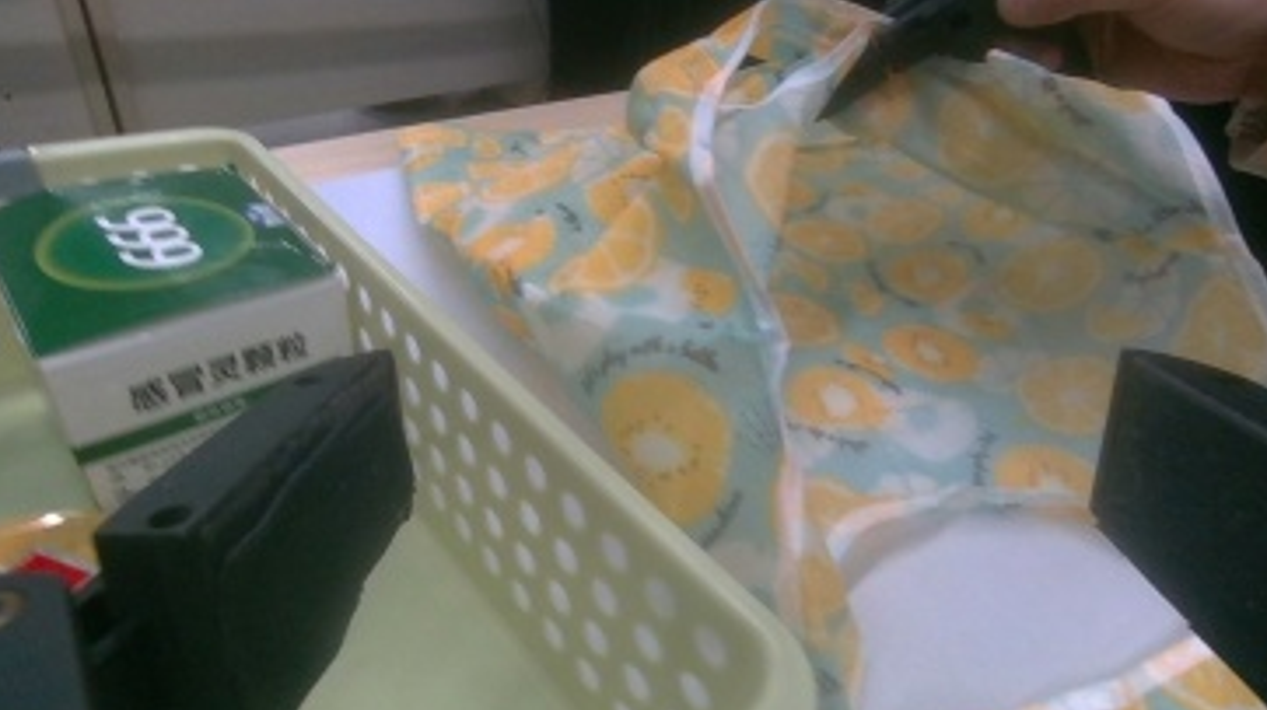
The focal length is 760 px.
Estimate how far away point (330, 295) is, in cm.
22.8
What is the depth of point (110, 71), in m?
1.259
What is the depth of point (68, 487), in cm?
24.2
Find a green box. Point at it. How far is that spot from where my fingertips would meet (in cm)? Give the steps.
Where the fingertips would meet: pixel (737, 383), depth ≈ 11.4 cm
Green box: pixel (155, 316), depth ≈ 19.9 cm
Ahead = object depth − fingertip depth = 19.9 − 11.4 = 8.5 cm
Right of the fingertips ≈ -14.6 cm
Down from the fingertips ≈ -1.2 cm
Total distance = √(ahead² + right² + down²) = √(8.5² + (-14.6)² + (-1.2)²) = 16.9 cm
